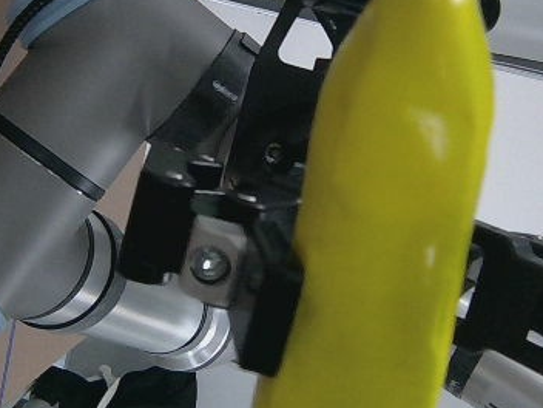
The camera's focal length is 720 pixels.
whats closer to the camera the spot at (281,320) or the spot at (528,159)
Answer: the spot at (281,320)
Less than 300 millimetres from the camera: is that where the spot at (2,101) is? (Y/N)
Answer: N
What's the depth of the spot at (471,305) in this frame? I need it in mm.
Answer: roughly 169 millimetres
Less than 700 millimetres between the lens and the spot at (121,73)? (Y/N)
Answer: Y
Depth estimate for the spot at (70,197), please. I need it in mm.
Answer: roughly 369 millimetres
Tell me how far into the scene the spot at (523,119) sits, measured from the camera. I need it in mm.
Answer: roughly 2359 millimetres
